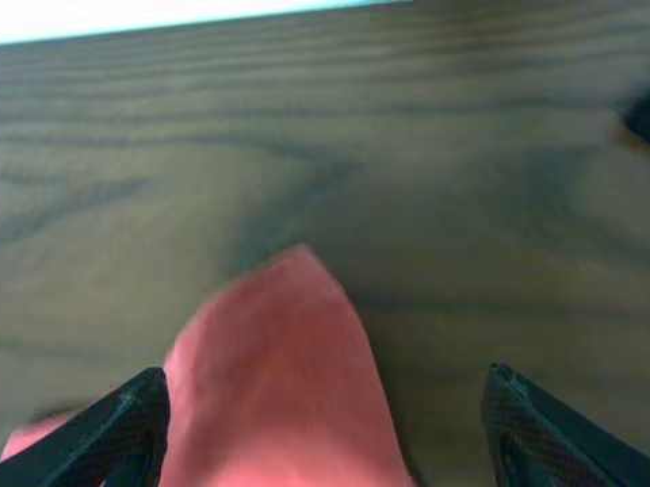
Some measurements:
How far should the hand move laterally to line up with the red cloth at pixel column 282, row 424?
1 centimetre to the left.
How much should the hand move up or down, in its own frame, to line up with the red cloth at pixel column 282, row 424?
Move the gripper 28 mm down.
